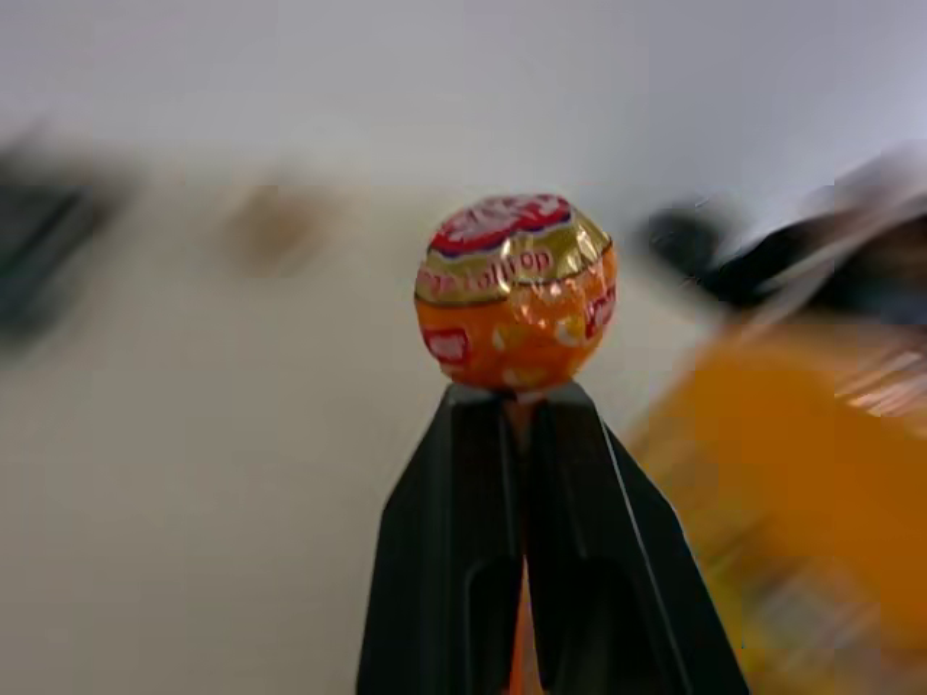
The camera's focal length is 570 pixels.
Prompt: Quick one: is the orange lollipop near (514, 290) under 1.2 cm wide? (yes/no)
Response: no

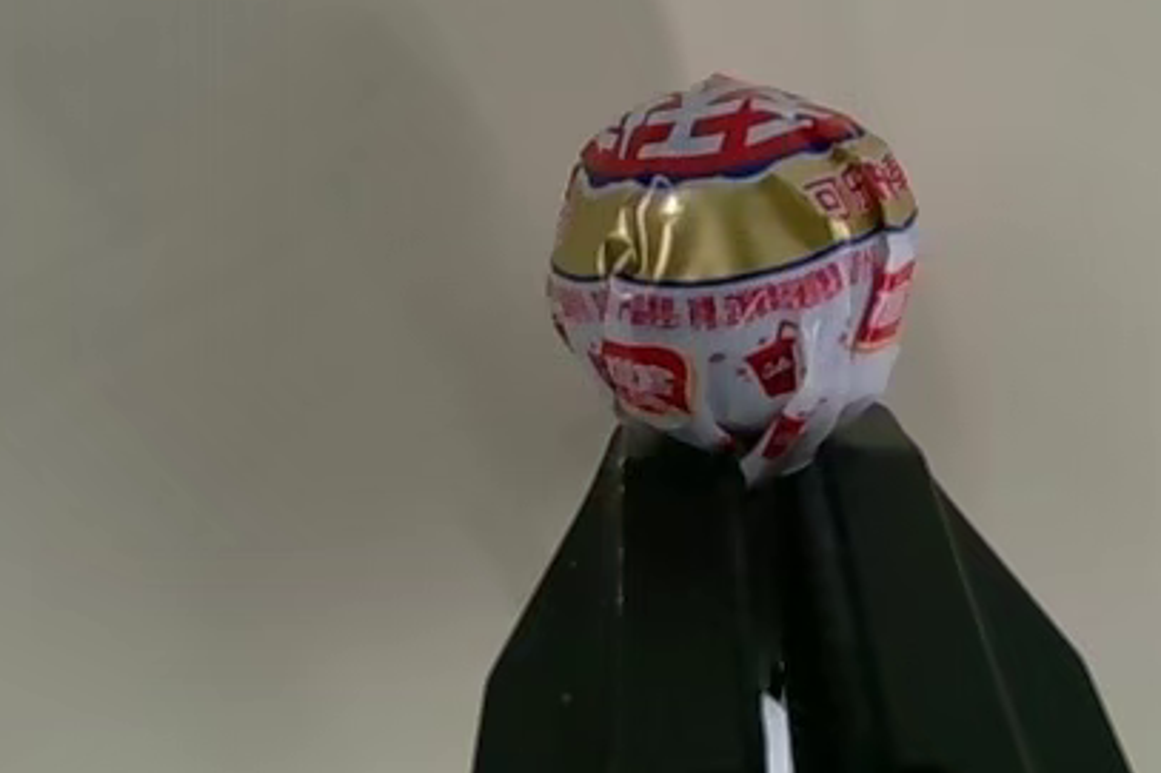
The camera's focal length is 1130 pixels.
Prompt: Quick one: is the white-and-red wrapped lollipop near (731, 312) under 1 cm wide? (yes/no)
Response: no

